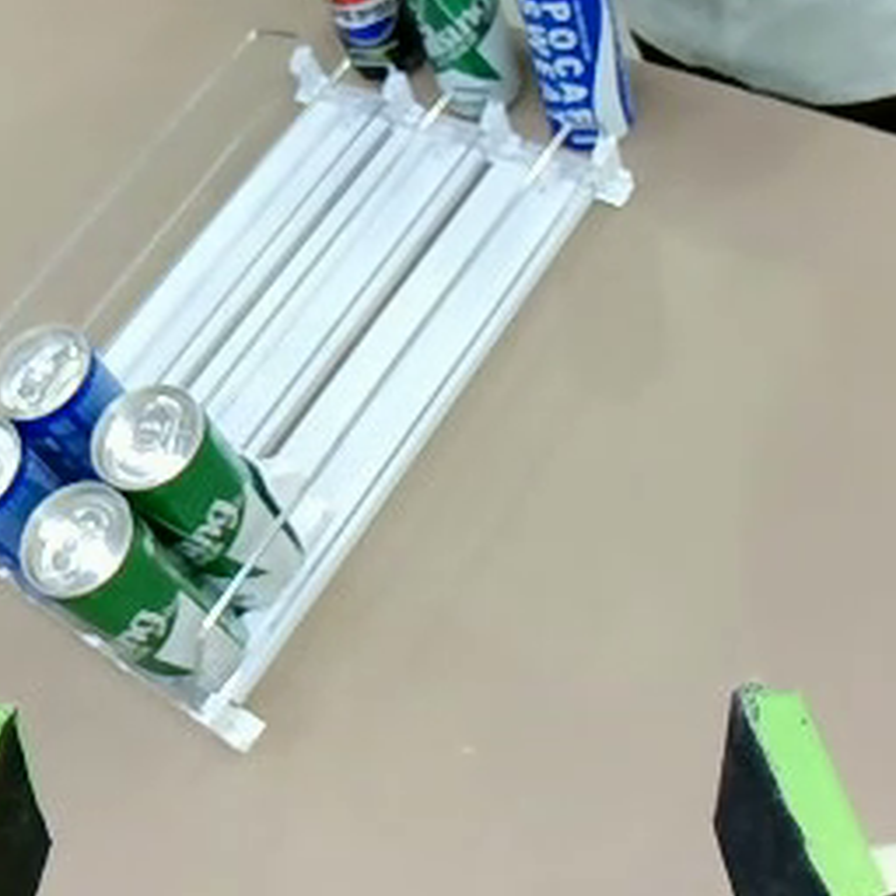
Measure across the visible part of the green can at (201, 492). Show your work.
Actual span ≈ 4.6 cm
Endpoints: (163, 530), (239, 457)
Span in pixels = √((239 - 163)² + (530 - 457)²) = 105 px
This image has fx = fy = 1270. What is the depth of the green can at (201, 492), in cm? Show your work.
Distance from the camera = focal length × actual span / span in pixels = 1270 × 4.6 / 105 = 55.6 cm
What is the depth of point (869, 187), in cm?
67.0
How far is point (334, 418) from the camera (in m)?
0.669
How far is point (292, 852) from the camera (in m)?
0.549
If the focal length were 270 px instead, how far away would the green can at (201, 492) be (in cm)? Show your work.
Distance from the camera = focal length × actual span / span in pixels = 270 × 4.6 / 105 = 11.8 cm
